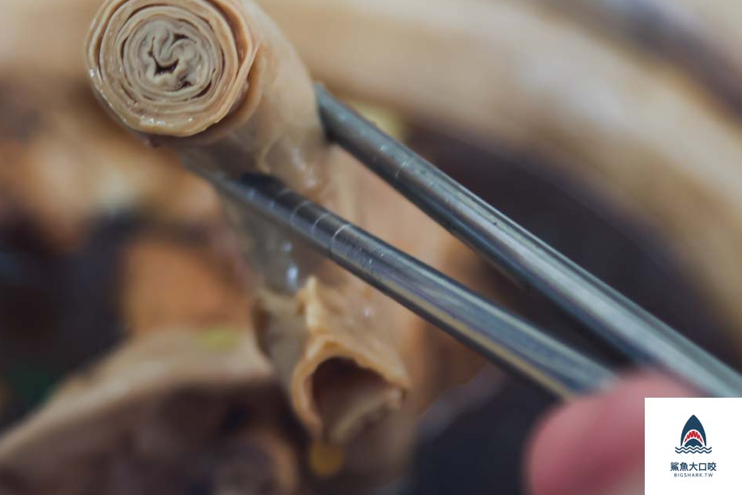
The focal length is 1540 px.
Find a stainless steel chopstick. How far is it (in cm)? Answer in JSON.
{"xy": [421, 288], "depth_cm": 21.7}
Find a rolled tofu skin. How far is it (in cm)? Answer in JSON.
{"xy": [269, 129], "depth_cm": 23.6}
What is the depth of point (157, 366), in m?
0.306
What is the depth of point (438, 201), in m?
0.225
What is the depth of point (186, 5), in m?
0.217
